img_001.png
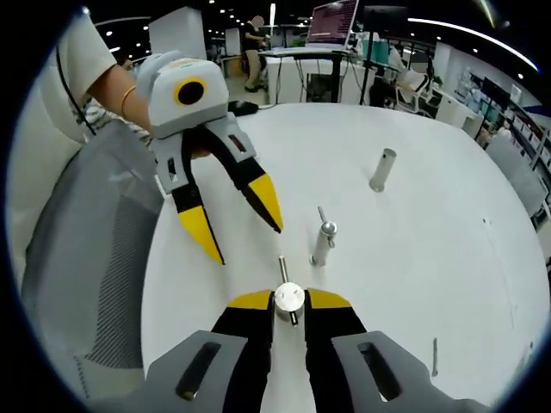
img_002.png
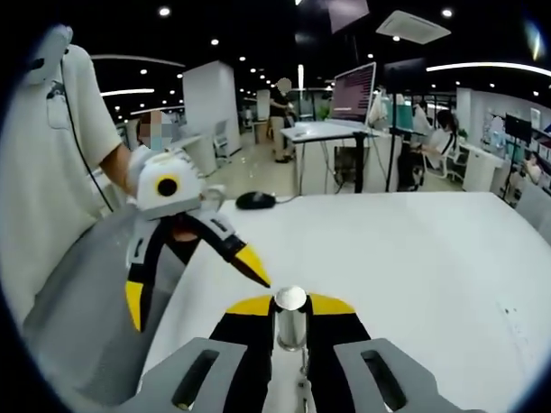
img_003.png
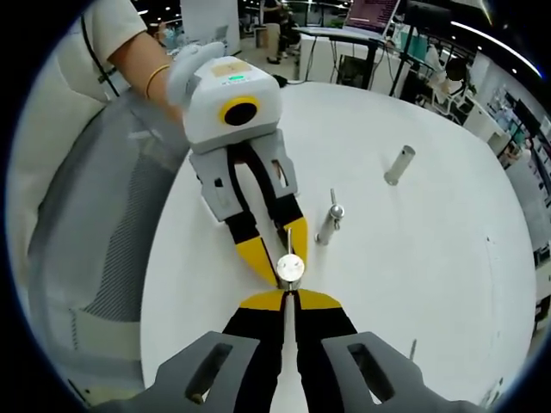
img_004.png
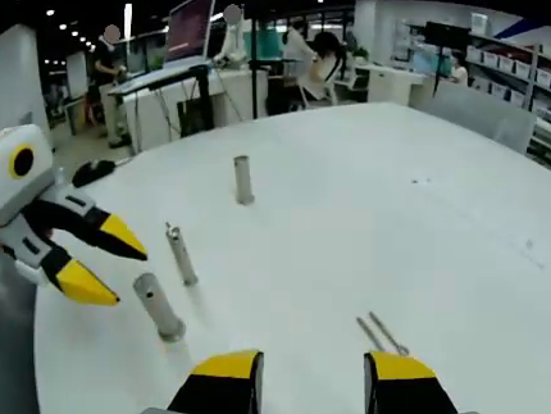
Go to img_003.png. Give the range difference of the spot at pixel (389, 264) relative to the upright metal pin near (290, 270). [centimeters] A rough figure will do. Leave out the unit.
6
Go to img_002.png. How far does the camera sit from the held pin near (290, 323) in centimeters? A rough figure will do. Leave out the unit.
11
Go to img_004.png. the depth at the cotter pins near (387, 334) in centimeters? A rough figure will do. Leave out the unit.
19
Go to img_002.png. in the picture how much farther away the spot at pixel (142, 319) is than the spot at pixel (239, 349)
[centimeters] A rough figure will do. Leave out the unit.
6
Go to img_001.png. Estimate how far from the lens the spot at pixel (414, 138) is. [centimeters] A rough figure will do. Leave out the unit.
37
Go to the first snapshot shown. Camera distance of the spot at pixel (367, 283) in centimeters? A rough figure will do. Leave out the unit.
17
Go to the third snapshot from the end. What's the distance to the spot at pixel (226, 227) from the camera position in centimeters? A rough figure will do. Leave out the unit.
21
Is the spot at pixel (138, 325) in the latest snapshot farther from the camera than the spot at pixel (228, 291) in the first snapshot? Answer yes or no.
Yes
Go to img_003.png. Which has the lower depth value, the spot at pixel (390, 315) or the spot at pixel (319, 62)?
spot at pixel (390, 315)
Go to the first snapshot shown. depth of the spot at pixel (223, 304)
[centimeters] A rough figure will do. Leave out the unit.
16
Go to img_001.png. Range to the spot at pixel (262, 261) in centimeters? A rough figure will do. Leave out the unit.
19
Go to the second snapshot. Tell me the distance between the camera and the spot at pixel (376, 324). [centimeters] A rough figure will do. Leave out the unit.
19
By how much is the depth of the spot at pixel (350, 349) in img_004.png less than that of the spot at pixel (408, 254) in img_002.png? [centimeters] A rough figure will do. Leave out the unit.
10
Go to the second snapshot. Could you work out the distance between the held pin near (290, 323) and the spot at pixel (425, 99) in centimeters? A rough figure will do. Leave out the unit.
585
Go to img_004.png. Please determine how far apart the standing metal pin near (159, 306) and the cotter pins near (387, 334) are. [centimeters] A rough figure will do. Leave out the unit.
18
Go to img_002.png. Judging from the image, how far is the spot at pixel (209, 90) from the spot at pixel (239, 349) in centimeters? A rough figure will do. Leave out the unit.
464
